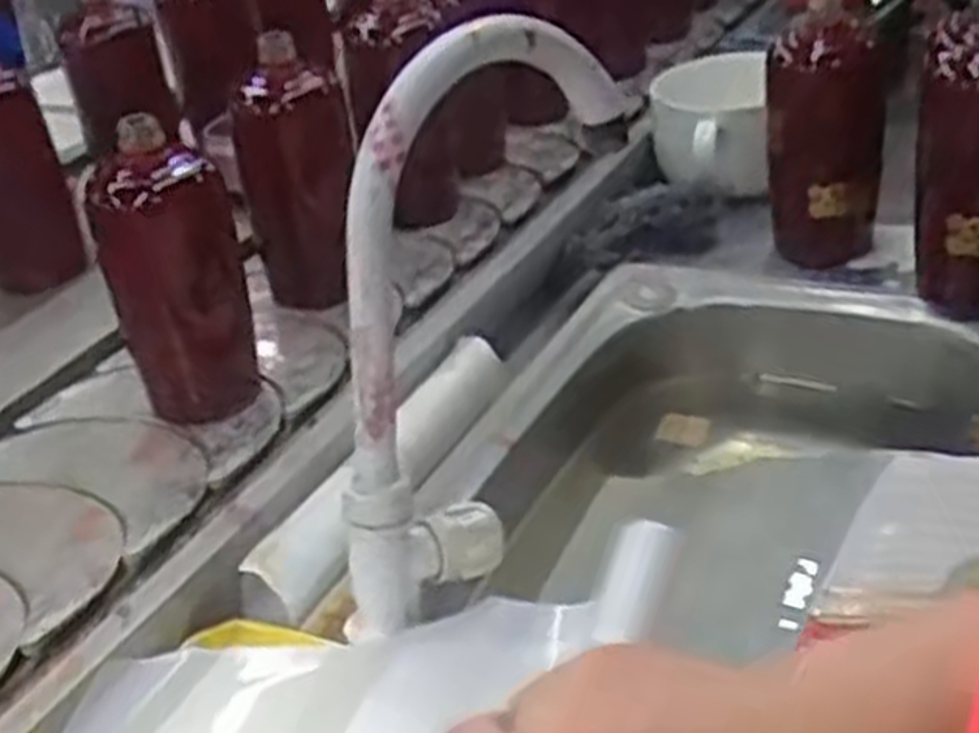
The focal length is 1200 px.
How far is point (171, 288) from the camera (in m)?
0.724
